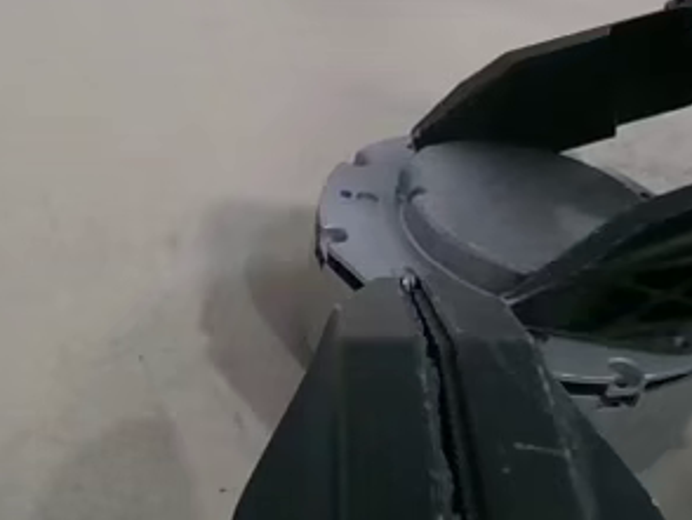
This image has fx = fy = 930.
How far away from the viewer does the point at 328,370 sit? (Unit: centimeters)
Approx. 7.6 centimeters.
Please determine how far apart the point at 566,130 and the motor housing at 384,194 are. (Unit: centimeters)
Approx. 4.9 centimeters.
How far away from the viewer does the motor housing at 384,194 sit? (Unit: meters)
Approx. 0.190 meters.
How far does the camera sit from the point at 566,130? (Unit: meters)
Approx. 0.211 meters.
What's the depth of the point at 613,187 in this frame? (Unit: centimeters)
Approx. 20.2 centimeters.
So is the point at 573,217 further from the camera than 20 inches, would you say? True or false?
False.
